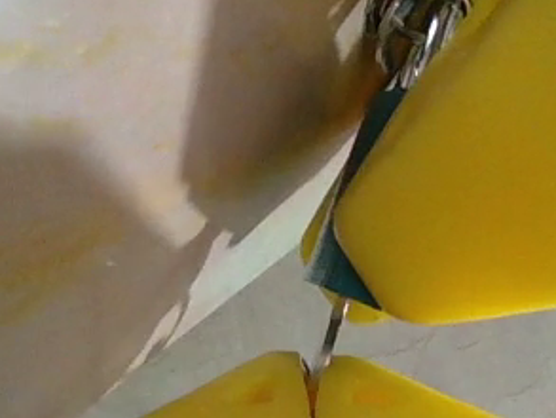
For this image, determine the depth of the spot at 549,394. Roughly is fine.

34 cm

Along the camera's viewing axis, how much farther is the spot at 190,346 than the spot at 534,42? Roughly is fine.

16 cm

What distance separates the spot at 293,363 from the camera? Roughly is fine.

9 cm

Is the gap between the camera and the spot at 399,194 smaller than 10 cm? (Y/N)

Y

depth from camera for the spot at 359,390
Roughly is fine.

8 cm

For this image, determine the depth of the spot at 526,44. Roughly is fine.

6 cm

